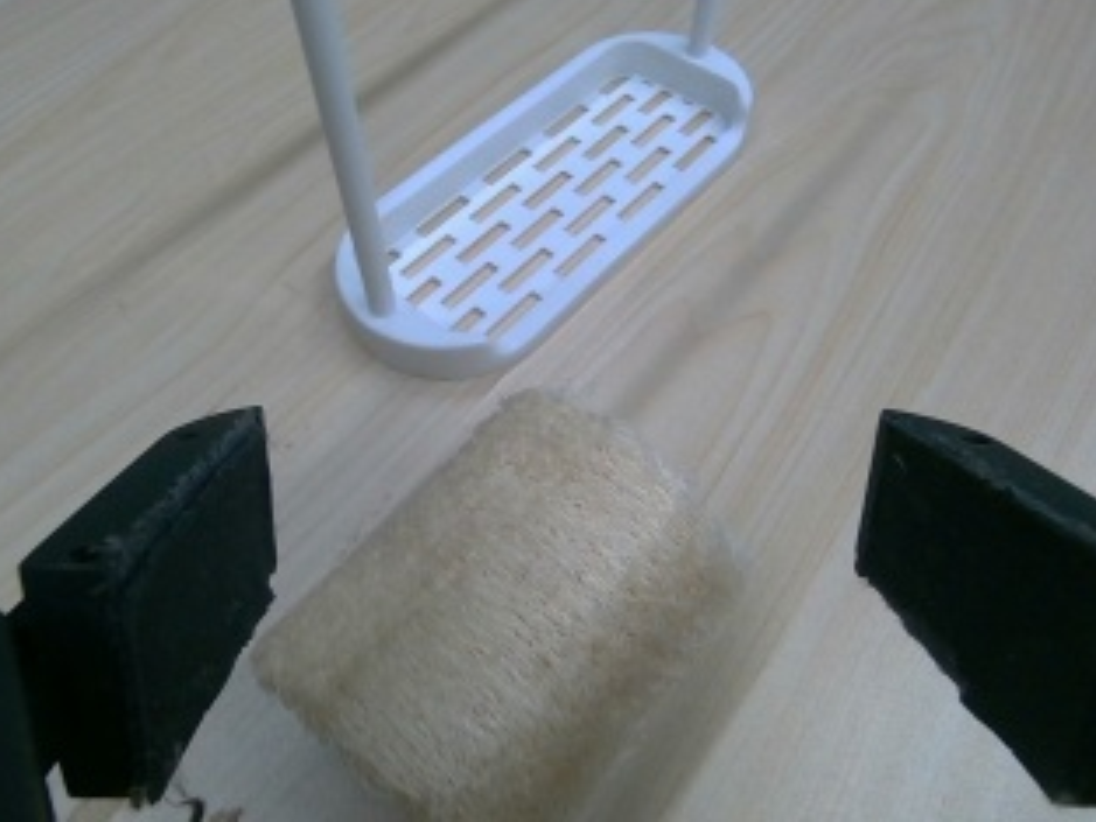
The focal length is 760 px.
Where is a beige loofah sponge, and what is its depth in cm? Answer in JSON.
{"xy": [481, 645], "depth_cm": 12.2}
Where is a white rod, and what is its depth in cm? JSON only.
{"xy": [316, 19], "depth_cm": 13.8}
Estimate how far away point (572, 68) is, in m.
0.271
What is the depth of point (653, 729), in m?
0.169
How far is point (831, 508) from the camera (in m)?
0.195
